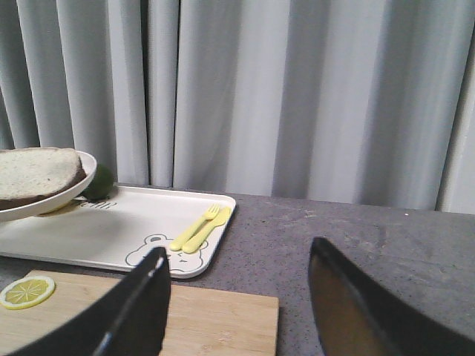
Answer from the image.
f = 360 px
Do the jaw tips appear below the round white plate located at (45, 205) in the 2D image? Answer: yes
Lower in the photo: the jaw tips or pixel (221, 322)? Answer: pixel (221, 322)
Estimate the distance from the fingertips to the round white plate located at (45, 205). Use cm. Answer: approximately 44.0 cm
